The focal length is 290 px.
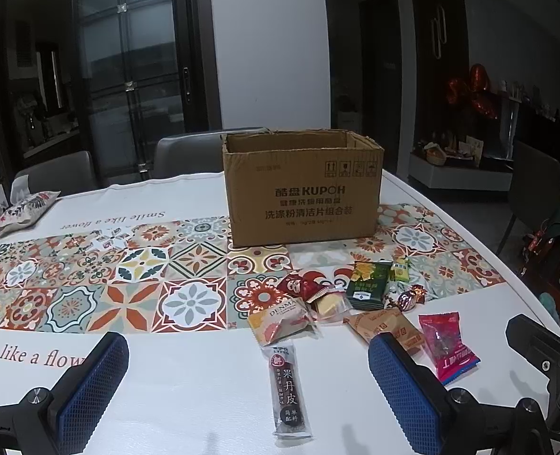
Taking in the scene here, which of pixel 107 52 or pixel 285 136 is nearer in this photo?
pixel 285 136

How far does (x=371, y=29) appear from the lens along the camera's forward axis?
2768 millimetres

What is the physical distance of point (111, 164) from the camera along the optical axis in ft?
5.104

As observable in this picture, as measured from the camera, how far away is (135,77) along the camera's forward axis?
134.3cm

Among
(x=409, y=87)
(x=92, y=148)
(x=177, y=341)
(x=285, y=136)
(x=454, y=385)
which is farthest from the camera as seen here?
(x=409, y=87)

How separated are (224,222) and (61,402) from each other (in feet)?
1.594

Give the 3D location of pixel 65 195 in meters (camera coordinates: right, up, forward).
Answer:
(-0.735, 0.130, 0.807)

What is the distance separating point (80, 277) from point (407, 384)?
18.59 inches

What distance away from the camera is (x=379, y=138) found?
323.0cm

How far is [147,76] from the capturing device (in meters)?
1.356

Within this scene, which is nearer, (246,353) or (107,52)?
(246,353)

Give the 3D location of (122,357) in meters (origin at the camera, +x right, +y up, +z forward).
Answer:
(-0.058, -0.048, 0.088)

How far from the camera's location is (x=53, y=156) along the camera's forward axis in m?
1.921

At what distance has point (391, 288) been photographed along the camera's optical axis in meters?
0.357

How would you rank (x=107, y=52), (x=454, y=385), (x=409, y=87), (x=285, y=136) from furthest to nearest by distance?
(x=409, y=87) > (x=107, y=52) > (x=285, y=136) > (x=454, y=385)

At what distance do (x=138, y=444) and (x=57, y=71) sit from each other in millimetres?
4240

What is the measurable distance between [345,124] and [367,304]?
3.640m

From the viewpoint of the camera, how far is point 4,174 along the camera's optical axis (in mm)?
1277

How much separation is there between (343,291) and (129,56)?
1.673m

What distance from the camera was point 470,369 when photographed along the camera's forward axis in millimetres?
238

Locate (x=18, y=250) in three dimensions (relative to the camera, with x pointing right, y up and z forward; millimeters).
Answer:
(-587, -37, 460)

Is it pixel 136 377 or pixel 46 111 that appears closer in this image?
pixel 136 377

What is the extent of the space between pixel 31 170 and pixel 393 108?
10.150ft
